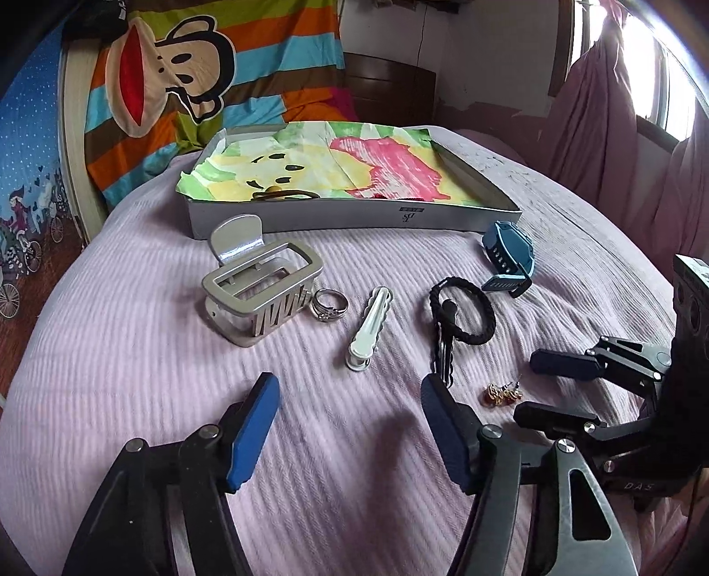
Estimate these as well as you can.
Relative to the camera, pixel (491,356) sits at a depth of 16 cm.
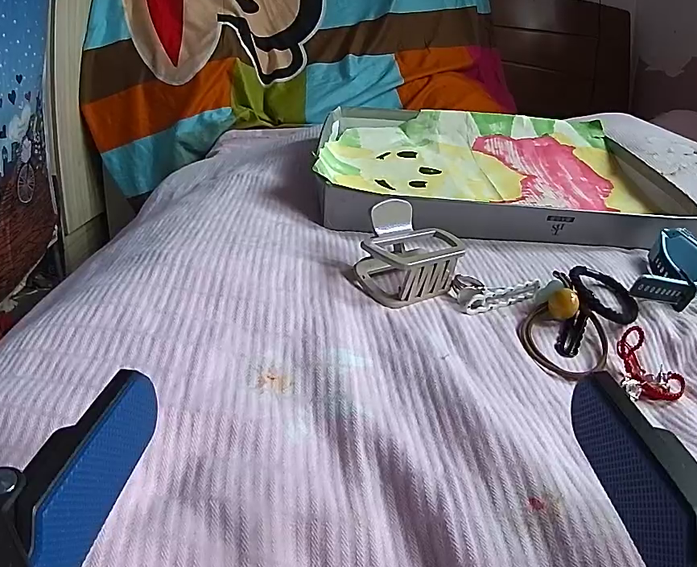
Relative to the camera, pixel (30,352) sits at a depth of 18 cm.
